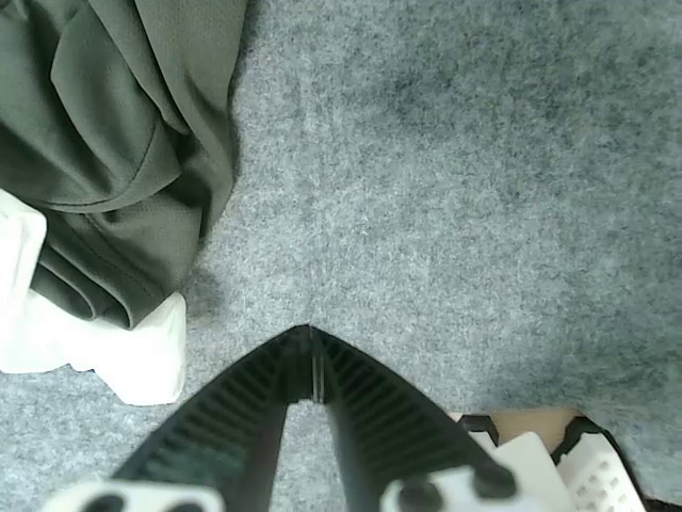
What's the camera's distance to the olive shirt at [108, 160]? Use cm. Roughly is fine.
17 cm
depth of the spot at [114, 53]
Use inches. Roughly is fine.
6 in
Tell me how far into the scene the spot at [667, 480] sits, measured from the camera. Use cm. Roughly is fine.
24 cm
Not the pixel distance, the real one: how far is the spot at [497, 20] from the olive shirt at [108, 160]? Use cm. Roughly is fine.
15 cm
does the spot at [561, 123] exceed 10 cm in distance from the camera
Yep
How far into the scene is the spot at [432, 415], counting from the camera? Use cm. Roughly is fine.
9 cm
